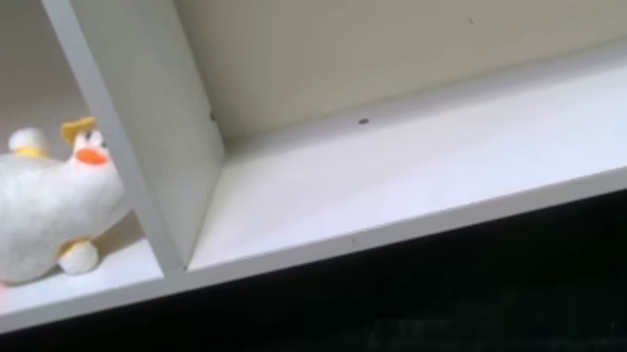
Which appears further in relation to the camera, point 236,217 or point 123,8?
point 236,217

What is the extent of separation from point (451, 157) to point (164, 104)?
175 millimetres

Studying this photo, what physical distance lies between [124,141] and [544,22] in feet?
1.129

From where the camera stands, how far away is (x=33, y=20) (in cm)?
42.6

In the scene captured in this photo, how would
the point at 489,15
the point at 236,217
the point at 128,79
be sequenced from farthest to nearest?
the point at 489,15 → the point at 236,217 → the point at 128,79

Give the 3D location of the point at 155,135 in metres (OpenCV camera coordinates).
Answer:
(-0.087, -0.022, 0.333)

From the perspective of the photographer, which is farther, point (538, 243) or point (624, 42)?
point (624, 42)

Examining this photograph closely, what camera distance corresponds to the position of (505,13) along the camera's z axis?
0.471 m

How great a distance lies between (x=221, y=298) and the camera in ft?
1.475

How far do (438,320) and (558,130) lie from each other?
0.444 feet

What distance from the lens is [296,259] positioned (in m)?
0.313

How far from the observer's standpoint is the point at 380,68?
484 mm

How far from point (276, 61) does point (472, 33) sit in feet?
0.512

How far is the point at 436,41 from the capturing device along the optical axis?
18.79 inches

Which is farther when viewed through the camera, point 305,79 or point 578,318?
point 305,79

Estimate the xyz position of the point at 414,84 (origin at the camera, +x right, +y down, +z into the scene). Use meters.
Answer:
(0.082, -0.073, 0.491)

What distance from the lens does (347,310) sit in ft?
1.291

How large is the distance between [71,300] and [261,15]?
250mm

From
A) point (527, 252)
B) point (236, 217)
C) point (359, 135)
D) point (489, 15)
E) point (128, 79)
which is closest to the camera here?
point (128, 79)

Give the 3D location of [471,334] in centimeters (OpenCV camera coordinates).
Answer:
(9.3, 9.3, 34.5)

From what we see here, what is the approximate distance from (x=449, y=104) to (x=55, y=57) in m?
0.287

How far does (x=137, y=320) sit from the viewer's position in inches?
17.91

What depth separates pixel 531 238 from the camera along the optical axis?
16.35 inches
